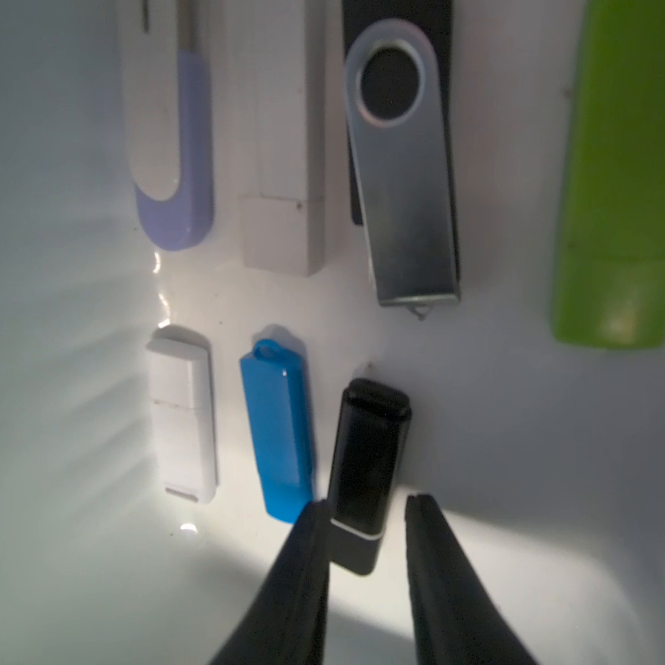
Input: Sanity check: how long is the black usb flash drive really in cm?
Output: 5.3
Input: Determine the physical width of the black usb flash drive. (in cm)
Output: 1.6
